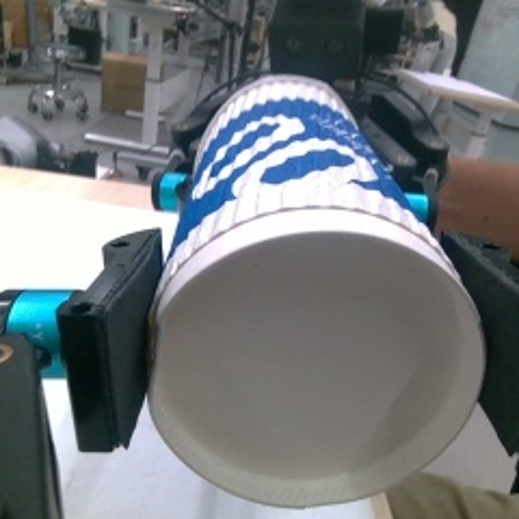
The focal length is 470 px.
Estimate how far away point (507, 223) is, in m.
0.328
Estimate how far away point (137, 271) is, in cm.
8.5
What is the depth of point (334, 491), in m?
0.089
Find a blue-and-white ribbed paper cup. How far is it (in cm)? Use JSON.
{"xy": [318, 340], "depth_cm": 7.9}
